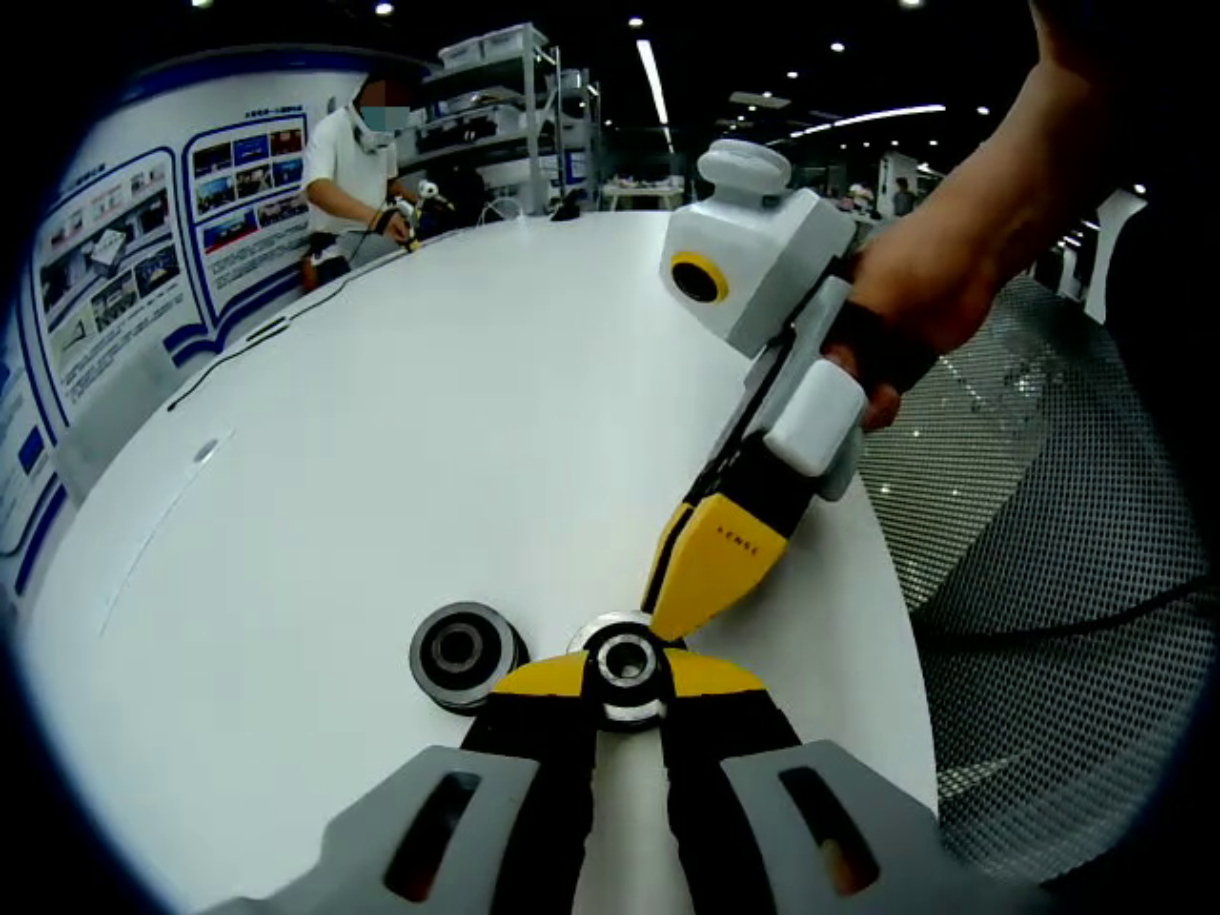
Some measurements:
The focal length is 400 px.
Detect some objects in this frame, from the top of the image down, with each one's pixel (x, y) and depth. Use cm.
- white storage box: [574, 134], 250.5 cm
- white storage box: [511, 178], 204.7 cm

